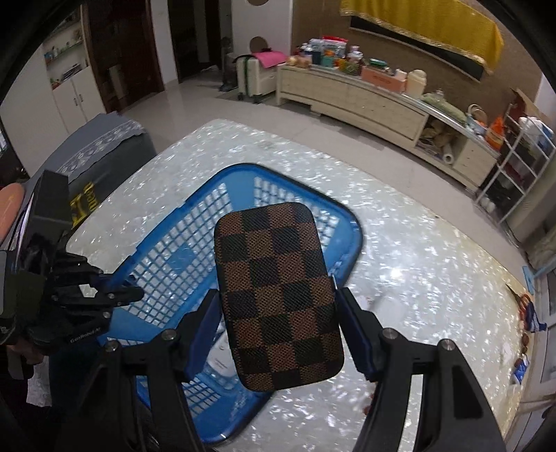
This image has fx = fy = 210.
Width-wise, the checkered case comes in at six centimetres.
